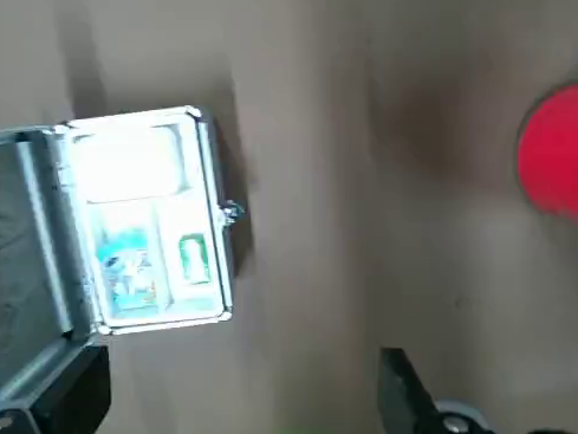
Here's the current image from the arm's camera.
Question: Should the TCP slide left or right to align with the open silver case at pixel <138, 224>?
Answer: Left.

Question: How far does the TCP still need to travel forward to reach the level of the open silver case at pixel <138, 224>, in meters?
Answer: About 0.382 meters along the axis.

